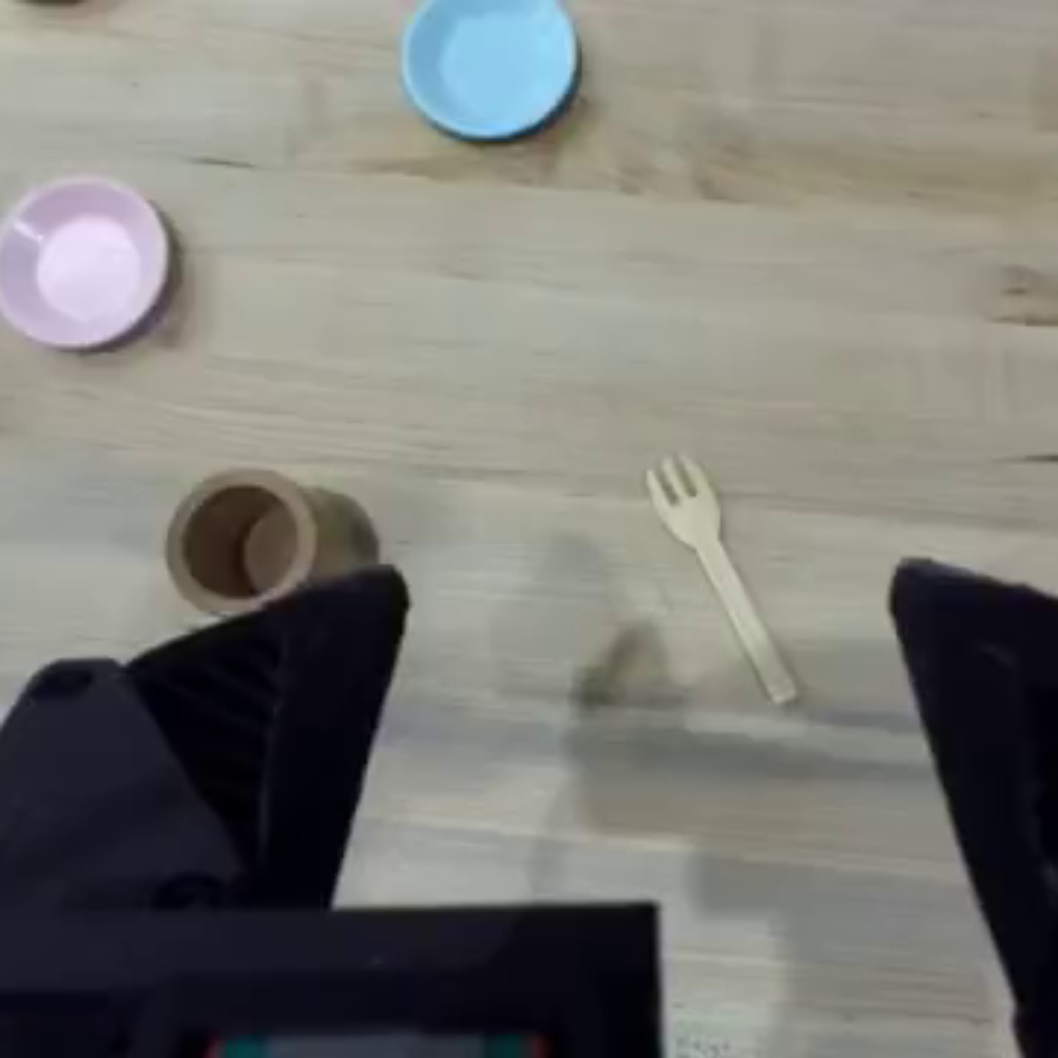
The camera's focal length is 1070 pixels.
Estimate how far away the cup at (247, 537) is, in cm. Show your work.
True span ≈ 7.9 cm
Edge pixels: (169, 563), (353, 502)
Span in pixels = sqrt((353 - 169)^2 + (563 - 502)^2) = 194 px
Depth = focal length * true span / span in pixels = 1070 * 7.9 / 194 = 43.6 cm
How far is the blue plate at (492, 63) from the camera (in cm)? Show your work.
True span ≈ 7.9 cm
Edge pixels: (404, 70), (580, 70)
Span in pixels = 580 - 404 = 176 px
Depth = focal length * true span / span in pixels = 1070 * 7.9 / 176 = 48.0 cm
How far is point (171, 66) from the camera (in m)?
0.50
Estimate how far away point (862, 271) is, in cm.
47.1
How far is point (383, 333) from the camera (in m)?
0.47
